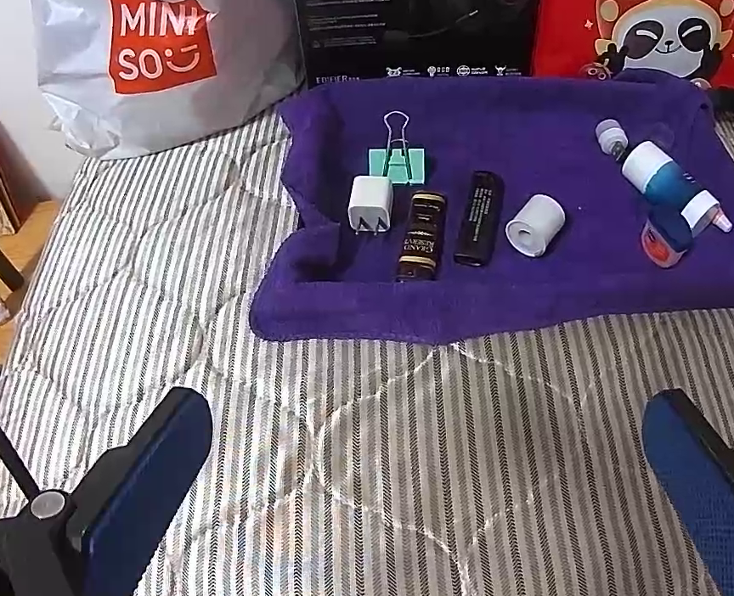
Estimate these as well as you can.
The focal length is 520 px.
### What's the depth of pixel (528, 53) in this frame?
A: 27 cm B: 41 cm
B

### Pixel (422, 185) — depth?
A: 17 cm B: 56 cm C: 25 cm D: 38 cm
D

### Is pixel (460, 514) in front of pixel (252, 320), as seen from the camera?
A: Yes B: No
A

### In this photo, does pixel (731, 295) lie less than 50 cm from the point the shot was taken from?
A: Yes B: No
A

